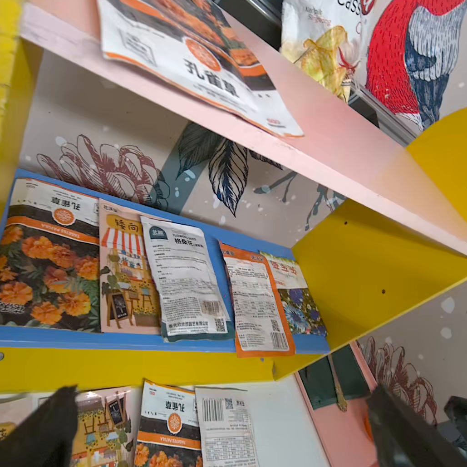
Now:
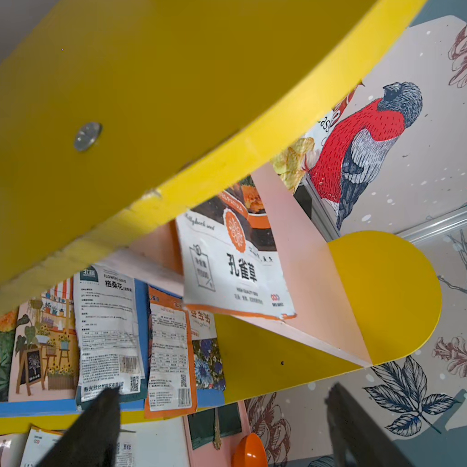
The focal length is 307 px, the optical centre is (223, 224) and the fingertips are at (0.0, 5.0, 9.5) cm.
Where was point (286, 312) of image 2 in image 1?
[288, 132]
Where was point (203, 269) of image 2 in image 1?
[140, 49]
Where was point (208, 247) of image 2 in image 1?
[152, 44]
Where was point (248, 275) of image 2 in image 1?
[222, 86]
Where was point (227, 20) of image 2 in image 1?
out of view
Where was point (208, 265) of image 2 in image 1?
[149, 51]
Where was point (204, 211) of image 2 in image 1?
[153, 27]
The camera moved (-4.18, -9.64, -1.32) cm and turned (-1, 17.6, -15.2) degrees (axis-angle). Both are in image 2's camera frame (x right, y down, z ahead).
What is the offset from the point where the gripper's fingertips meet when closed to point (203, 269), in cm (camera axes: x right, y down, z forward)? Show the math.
Same point in image 1: (140, 49)
Lens distortion: small
Corrected for the turn = (140, 49) rotated by (1, -17.6, 15.2) degrees = (86, -11)
Disparity in y = -11 - 269 = -280 px
Pixels from centre = -11 - 224 = -235 px
Depth = (focal length * move down - pixels from centre * move ahead) / disparity = (307 * (-9.64) - (-235) * (-1.32)) / (-280) = (-2959.48 - 310.2) / (-280) = -3269.68 / (-280) = 11.7 cm
Right of the camera = (x - centre x) * depth / focal length = (203 - 223) * 11.7 / 307 = -0.8 cm
Down from the camera = (y - centre y) * depth / focal length = (269 - 224) * 11.7 / 307 = 1.7 cm
Offset = (right, down, depth) - fingertips = (-0.8, 1.7, 11.7) - (0.0, 5.0, 9.5) = (-0.8, -3.3, 2.2) cm
Would the fingertips close on that exact spot? no
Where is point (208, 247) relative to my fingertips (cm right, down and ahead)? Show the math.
Same point in image 1: (152, 44)
Lens distortion: small
Corrected for the turn = (152, 44) rotated by (1, -17.6, 15.2) degrees = (101, -9)
Disparity in y = -9 - 247 = -256 px
Pixels from centre = -9 - 224 = -233 px
Depth = (focal length * move down - pixels from centre * move ahead) / disparity = (307 * (-9.64) - (-233) * (-1.32)) / (-256) = (-2959.48 - 307.56) / (-256) = -3267.04 / (-256) = 12.8 cm
Right of the camera = (x - centre x) * depth / focal length = (208 - 223) * 12.8 / 307 = -0.6 cm
Down from the camera = (y - centre y) * depth / focal length = (247 - 224) * 12.8 / 307 = 1.0 cm
Offset = (right, down, depth) - fingertips = (-0.6, 1.0, 12.8) - (0.0, 5.0, 9.5) = (-0.6, -4.0, 3.3) cm
Would the fingertips close on that exact spot? no
